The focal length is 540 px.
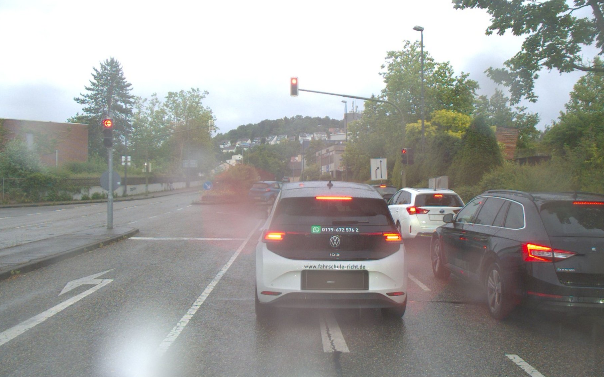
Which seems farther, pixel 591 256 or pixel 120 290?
pixel 120 290

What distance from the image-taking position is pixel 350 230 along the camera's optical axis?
227 inches

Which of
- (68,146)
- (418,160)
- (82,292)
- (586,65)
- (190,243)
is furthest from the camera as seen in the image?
(68,146)

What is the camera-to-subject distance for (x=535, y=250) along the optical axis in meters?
5.66

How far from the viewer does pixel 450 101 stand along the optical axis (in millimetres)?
57565

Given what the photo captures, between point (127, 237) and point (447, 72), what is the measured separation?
161 feet

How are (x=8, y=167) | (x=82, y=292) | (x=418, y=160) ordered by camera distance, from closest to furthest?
(x=82, y=292)
(x=418, y=160)
(x=8, y=167)

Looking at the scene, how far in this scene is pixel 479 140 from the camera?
25815mm

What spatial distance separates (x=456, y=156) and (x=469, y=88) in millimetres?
31918

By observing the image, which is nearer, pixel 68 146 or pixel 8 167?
pixel 8 167

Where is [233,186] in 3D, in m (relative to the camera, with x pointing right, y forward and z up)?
(-4.77, 37.96, 0.15)

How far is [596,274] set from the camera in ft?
17.7

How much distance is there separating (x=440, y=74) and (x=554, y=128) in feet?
113

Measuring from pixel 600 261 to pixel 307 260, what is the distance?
9.74 feet

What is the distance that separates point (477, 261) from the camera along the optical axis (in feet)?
23.6

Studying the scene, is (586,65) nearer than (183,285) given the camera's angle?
No

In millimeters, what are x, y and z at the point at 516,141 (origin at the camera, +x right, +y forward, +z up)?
(24836, 62092, 5140)

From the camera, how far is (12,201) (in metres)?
39.4

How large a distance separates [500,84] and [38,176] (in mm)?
35899

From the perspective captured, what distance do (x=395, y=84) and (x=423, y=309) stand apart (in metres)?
49.0

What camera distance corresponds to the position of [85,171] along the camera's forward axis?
170ft

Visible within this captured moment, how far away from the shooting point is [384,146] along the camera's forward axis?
150ft

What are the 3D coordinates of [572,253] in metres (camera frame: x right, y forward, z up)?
(2.76, 5.49, -0.64)
